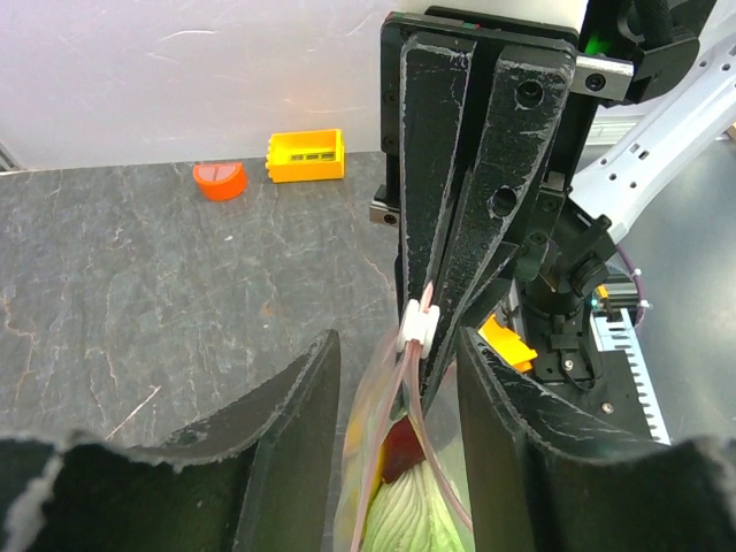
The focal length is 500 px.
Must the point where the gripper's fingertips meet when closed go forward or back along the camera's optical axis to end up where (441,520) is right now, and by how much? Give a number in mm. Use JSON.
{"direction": "forward", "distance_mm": 127}

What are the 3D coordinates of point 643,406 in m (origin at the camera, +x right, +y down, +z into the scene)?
(0.272, 0.129, 0.469)

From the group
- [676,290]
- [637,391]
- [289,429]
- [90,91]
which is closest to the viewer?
[289,429]

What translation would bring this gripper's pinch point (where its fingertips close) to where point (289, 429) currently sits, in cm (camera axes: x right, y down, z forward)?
(-2.1, 0.5, -7.0)

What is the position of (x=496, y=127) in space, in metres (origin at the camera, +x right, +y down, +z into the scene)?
(0.038, -0.044, 0.146)

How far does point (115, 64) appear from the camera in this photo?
662 millimetres

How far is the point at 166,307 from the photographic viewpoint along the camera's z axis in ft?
1.935

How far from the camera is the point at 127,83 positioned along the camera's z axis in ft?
2.245

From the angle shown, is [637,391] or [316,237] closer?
[637,391]

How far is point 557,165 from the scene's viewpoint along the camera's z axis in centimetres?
18.6

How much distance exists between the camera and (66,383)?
0.545 metres

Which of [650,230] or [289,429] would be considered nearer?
[289,429]

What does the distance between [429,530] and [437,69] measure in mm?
241

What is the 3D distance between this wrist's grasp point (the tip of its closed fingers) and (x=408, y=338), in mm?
9

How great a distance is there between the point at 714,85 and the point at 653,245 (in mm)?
243

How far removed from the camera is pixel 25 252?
0.659m

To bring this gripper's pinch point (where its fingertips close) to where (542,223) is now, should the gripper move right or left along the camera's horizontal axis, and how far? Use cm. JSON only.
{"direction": "right", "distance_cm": 5.9}

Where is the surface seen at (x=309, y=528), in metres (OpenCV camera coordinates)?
(-0.011, 0.047, 0.094)

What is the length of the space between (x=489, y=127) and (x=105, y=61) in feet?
2.209

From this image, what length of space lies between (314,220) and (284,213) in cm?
4.3

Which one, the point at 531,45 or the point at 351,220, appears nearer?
the point at 531,45

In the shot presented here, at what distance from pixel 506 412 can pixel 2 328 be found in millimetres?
675

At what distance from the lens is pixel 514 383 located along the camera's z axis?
0.322 feet

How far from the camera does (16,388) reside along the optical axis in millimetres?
548

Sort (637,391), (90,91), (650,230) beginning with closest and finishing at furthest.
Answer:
(637,391) → (650,230) → (90,91)

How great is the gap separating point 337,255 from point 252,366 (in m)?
0.166

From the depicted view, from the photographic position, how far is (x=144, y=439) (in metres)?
0.502
